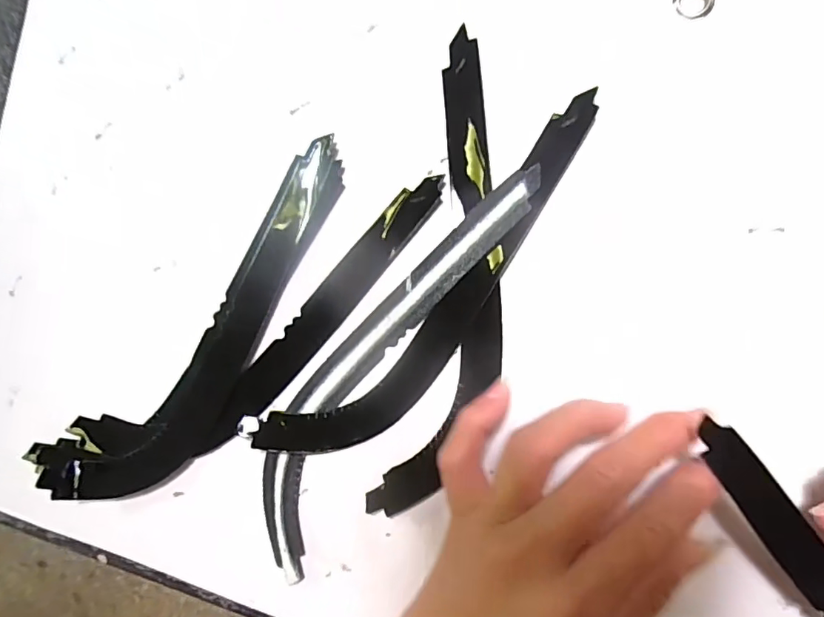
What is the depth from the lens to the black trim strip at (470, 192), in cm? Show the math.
Edges: (476, 39), (390, 518)
Real span across the line of sight ≈ 20.7 cm
Span in pixels = sqrt((476 - 390)^2 + (518 - 39)^2) = 487 px
Focal length ≈ 510 px
Depth = focal length * real span / span in pixels = 510 * 20.7 / 487 = 21.7 cm
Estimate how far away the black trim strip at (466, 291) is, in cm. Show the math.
Edges: (595, 90), (253, 448)
Real span across the line of sight ≈ 21.2 cm
Span in pixels = sqrt((595 - 253)^2 + (448 - 90)^2) = 495 px
Depth = focal length * real span / span in pixels = 510 * 21.2 / 495 = 21.8 cm
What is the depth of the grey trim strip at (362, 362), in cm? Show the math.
Edges: (535, 168), (285, 580)
Real span across the line of sight ≈ 21.1 cm
Span in pixels = sqrt((535 - 285)^2 + (580 - 168)^2) = 482 px
Depth = focal length * real span / span in pixels = 510 * 21.1 / 482 = 22.3 cm
